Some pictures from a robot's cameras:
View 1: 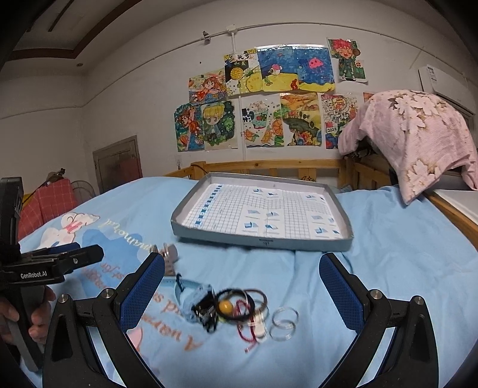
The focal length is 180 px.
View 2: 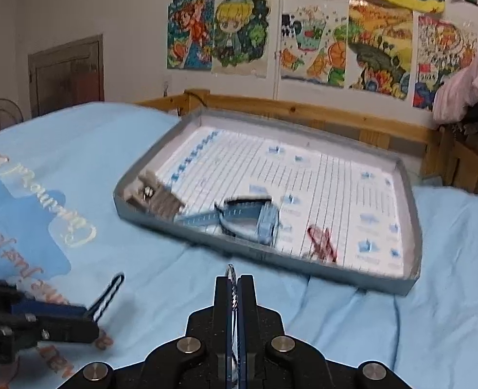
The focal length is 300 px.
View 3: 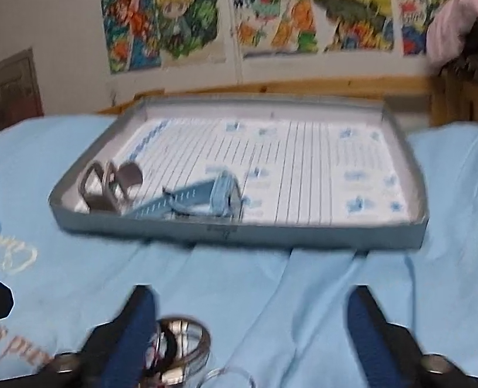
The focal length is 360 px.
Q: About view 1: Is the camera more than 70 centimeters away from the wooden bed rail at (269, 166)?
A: Yes.
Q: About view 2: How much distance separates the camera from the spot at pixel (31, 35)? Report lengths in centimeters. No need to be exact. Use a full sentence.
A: Looking through the camera, the spot at pixel (31, 35) is about 163 centimeters away.
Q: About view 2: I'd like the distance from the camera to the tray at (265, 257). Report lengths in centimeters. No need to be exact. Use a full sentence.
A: In camera coordinates, the tray at (265, 257) has a depth of 29 centimeters.
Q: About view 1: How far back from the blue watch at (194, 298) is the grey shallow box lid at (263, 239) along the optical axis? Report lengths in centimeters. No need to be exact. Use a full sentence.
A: The extra depth of the grey shallow box lid at (263, 239) over the blue watch at (194, 298) is 11 centimeters.
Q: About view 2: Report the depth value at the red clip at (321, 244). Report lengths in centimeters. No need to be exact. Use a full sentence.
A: The distance between the lens and the red clip at (321, 244) is 32 centimeters.
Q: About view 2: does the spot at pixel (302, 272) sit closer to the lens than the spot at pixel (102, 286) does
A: No.
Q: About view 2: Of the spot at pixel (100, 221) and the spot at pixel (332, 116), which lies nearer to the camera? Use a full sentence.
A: Looking at the spot at pixel (100, 221) and the spot at pixel (332, 116), what sits nearer the lens is the spot at pixel (100, 221).
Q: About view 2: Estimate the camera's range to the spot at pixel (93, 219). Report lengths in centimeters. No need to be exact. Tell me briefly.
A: The spot at pixel (93, 219) sits 33 centimeters from the camera.
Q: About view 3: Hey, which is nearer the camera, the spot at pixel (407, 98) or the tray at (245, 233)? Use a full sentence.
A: Between the spot at pixel (407, 98) and the tray at (245, 233), the one closer to the camera is the tray at (245, 233).
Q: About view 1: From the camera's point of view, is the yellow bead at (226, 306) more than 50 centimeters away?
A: No.
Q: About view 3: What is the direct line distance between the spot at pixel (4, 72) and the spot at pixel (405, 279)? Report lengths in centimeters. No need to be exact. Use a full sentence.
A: Between the spot at pixel (4, 72) and the spot at pixel (405, 279), the distance is 200 centimeters.
